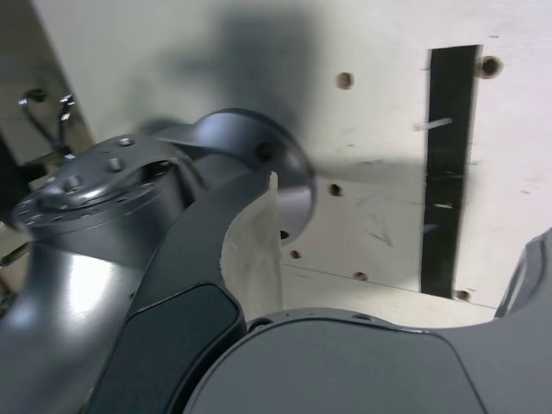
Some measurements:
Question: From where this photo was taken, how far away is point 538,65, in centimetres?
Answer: 13.9 centimetres

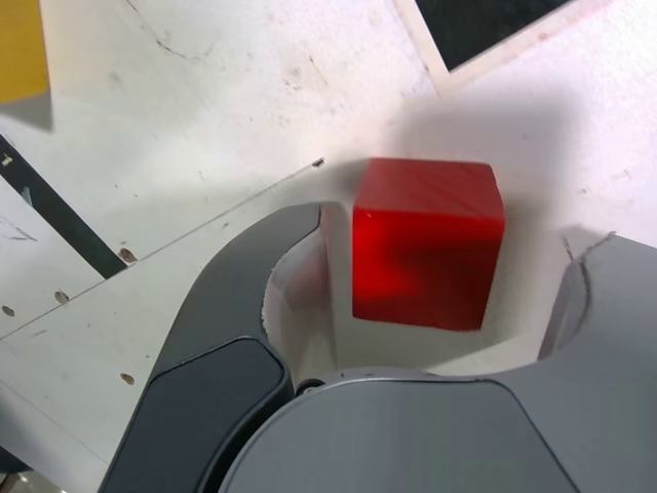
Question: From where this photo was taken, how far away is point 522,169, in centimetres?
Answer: 13.2 centimetres

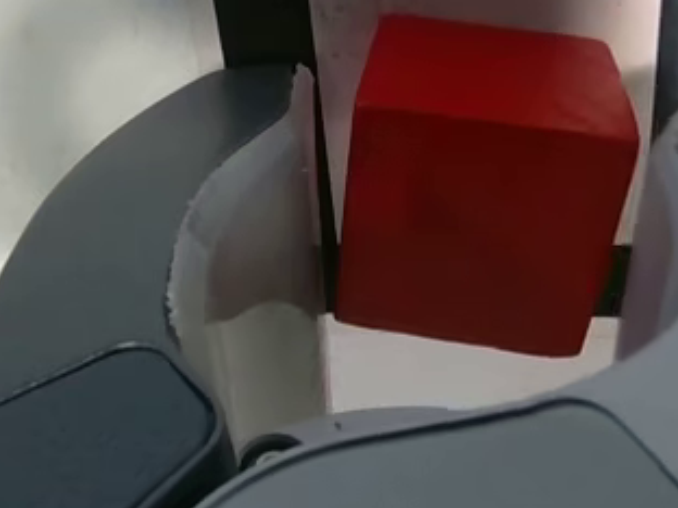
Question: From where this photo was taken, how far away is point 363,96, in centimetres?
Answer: 12.2 centimetres

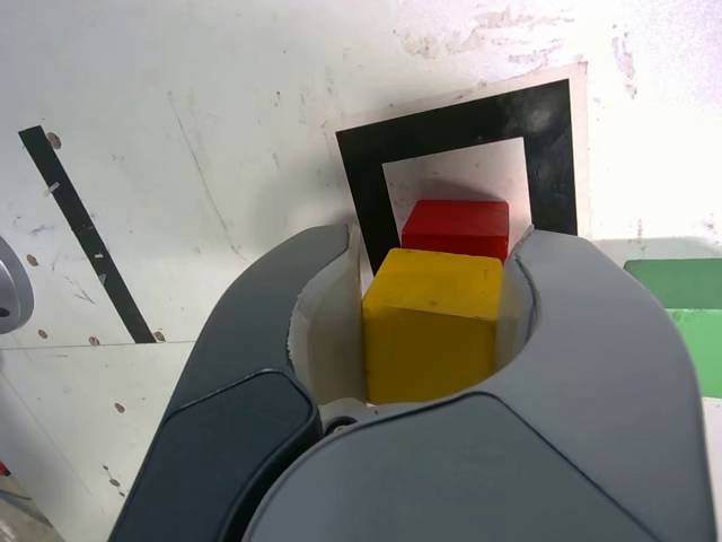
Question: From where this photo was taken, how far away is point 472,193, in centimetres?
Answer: 19.6 centimetres

